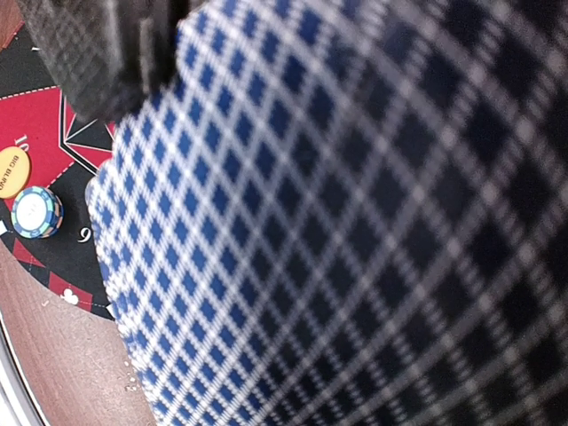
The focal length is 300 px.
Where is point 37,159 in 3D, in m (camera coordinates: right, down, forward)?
(-0.225, -0.046, 0.203)

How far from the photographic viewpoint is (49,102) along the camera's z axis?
21.4 cm

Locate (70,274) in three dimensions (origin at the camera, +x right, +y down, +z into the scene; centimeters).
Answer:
(-17.9, 5.3, 19.9)

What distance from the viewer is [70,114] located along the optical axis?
0.221 metres

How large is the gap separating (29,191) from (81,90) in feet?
0.739

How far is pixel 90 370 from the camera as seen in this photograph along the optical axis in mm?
189

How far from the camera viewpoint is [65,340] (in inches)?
7.37

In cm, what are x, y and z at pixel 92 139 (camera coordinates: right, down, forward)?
(-17.5, -6.3, 22.6)

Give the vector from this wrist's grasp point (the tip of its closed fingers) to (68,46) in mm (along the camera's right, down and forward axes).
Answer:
(-29, -75, -65)

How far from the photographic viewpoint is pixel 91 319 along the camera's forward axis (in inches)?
7.89

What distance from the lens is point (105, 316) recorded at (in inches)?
8.01

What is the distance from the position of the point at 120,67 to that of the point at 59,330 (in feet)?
0.863

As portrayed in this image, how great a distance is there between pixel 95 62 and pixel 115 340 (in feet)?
0.812

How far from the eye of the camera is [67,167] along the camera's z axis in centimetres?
21.3

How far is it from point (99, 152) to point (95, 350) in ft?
0.558

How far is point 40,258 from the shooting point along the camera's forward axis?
0.191 meters

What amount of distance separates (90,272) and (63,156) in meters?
0.106

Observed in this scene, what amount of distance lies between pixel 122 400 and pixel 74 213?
0.164 m

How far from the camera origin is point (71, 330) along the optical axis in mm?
191
